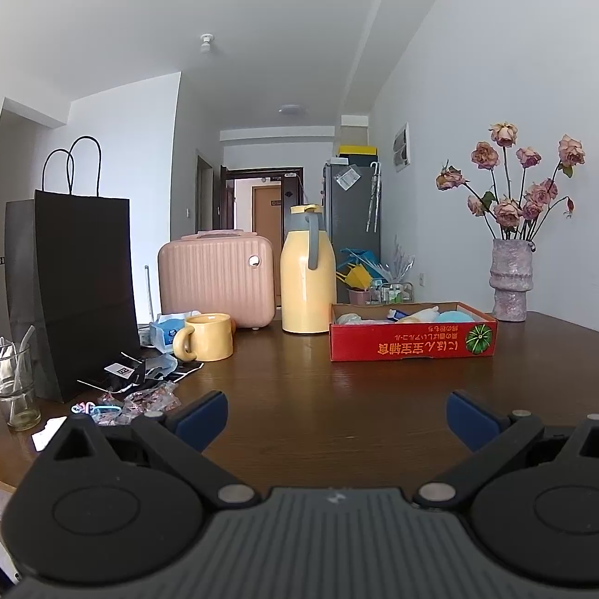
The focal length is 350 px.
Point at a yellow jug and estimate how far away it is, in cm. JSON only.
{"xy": [302, 286], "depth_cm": 81.4}
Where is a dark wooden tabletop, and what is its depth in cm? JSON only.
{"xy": [341, 392], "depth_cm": 50.0}
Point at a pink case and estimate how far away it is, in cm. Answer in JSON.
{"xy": [216, 276], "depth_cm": 81.6}
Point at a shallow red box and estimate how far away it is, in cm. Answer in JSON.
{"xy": [412, 343], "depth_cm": 62.5}
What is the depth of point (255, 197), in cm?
517.1
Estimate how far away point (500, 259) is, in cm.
92.3
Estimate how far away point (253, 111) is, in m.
3.745
